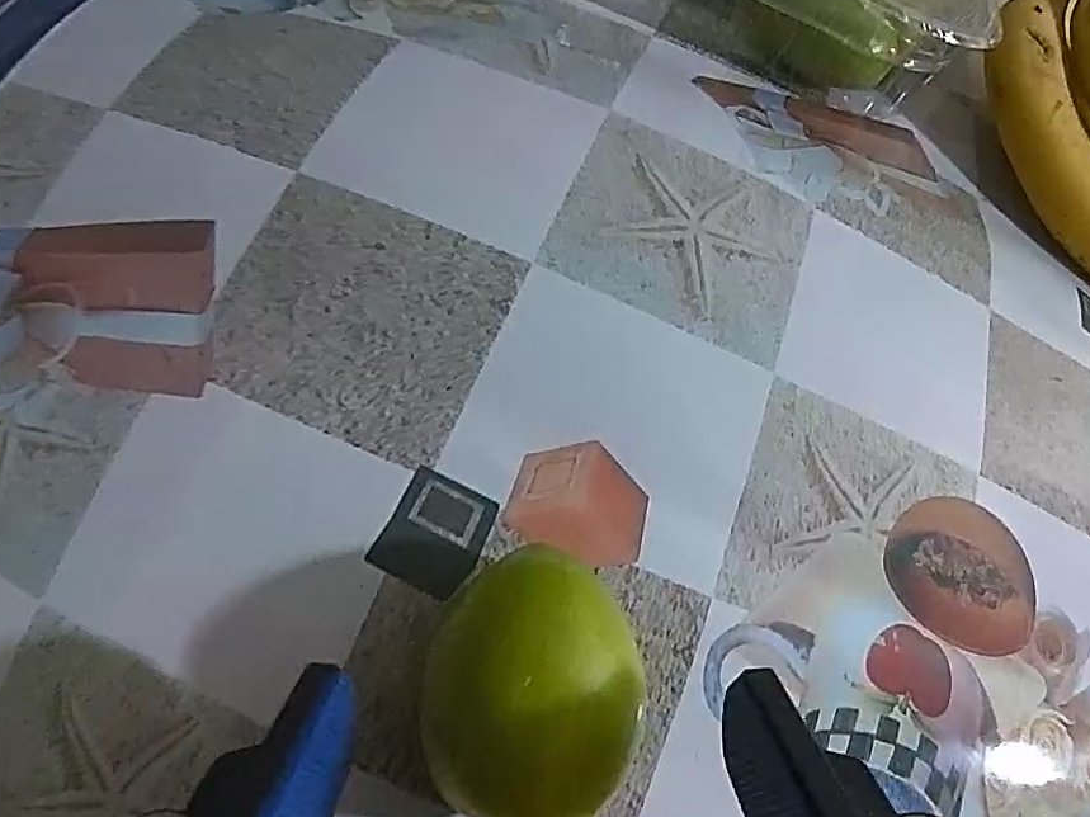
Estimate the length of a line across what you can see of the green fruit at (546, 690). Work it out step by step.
True span: about 3.7 cm
Edge pixels: (425, 677), (643, 702)
Apparent span = sqrt((643 - 425)^2 + (702 - 677)^2) = 219 px
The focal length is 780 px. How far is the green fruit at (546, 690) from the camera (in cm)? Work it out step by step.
Distance = focal length * true span / apparent span = 780 * 3.7 / 219 = 13.2 cm
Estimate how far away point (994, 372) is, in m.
0.206
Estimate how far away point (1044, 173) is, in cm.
22.2
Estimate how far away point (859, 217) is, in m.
0.218
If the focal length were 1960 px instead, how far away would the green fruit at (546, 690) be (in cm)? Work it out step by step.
Distance = focal length * true span / apparent span = 1960 * 3.7 / 219 = 33.1 cm
